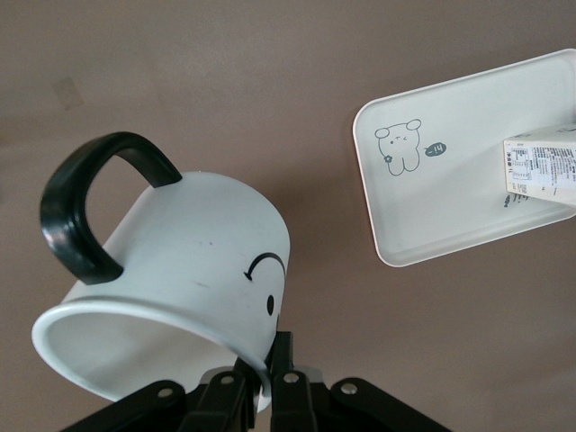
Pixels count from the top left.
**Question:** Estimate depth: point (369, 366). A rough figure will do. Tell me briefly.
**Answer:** Somewhere near 52cm.

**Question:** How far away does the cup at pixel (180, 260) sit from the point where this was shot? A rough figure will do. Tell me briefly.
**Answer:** Around 12cm.

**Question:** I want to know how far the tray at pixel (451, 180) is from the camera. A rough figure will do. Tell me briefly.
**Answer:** About 45cm.

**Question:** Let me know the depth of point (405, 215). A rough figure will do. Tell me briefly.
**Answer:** Depth: 46cm.

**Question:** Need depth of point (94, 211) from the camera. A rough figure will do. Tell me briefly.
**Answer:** The depth is 41cm.

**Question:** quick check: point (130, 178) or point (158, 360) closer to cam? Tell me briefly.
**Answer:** Point (158, 360), I think.

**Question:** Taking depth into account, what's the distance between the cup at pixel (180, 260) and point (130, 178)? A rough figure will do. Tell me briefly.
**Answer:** My estimate is 33cm.

